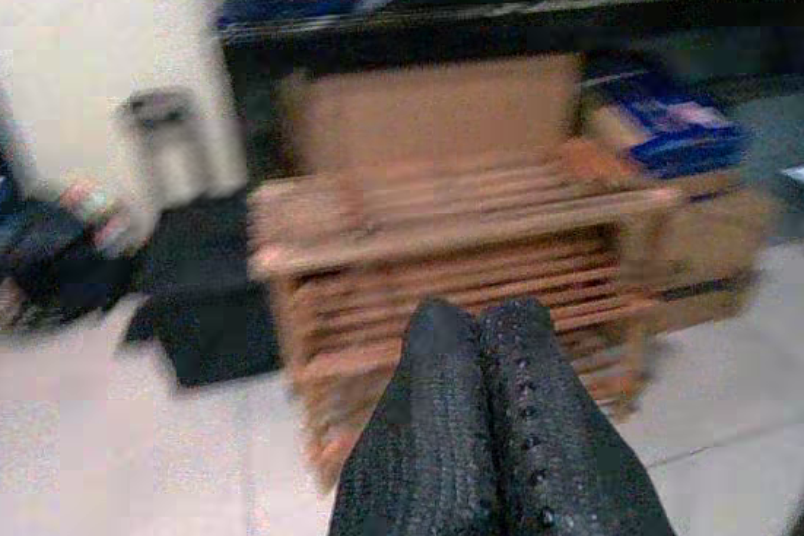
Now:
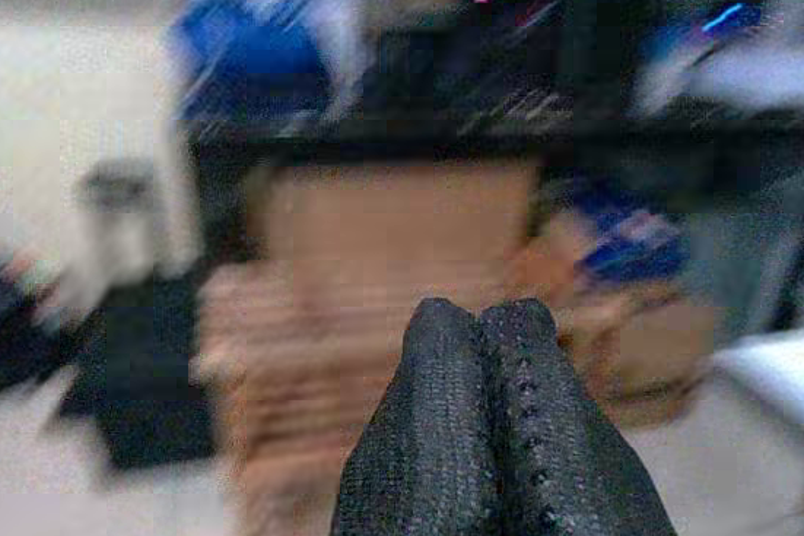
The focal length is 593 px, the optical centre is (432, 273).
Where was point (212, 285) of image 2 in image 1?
[259, 193]
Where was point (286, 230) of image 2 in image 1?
[327, 133]
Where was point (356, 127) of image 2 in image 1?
[390, 20]
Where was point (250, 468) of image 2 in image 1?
[312, 364]
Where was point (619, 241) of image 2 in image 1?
[668, 131]
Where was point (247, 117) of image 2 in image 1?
[278, 18]
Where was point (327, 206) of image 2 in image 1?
[366, 107]
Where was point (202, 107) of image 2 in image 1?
[232, 19]
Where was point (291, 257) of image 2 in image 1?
[334, 162]
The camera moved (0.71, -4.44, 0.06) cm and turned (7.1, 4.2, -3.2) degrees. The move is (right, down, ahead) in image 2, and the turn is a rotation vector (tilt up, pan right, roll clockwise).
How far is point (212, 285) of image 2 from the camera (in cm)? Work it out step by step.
Same point in image 1: (259, 193)
Lens distortion: small
With the camera's turn undone = (259, 193) rotated by (-7.1, -4.2, 3.2) degrees = (216, 255)
Shift in y = 255 - 285 = -30 px
Pixels from centre = 255 - 273 = -18 px
Depth = (focal length * move down - pixels from centre * move ahead) / shift = (593 * (-4.44) - (-18) * 0.06) / (-30) = (-2632.92 - (-1.08)) / (-30) = -2631.84 / (-30) = 87.7 cm
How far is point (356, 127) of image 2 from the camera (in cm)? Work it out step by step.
Same point in image 1: (390, 20)
Lens distortion: small
With the camera's turn undone = (390, 20) rotated by (-7.1, -4.2, 3.2) degrees = (360, 98)
Shift in y = 98 - 127 = -29 px
Pixels from centre = 98 - 273 = -175 px
Depth = (focal length * move down - pixels from centre * move ahead) / shift = (593 * (-4.44) - (-175) * 0.06) / (-29) = (-2632.92 - (-10.5)) / (-29) = -2622.42 / (-29) = 90.4 cm
